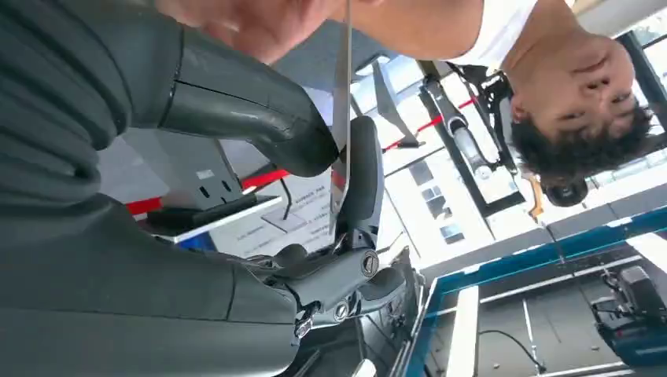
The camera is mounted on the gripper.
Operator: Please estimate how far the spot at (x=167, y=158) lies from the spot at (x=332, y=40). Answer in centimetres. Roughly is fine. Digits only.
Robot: 210
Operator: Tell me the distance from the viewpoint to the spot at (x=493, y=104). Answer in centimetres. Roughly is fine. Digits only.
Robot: 173
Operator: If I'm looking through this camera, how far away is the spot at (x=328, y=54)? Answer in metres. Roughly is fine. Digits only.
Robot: 2.99
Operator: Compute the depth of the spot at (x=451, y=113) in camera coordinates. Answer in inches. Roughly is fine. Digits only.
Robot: 70
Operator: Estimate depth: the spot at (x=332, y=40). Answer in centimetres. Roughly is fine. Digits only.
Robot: 279
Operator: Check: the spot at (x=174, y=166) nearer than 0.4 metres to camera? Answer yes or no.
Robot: no
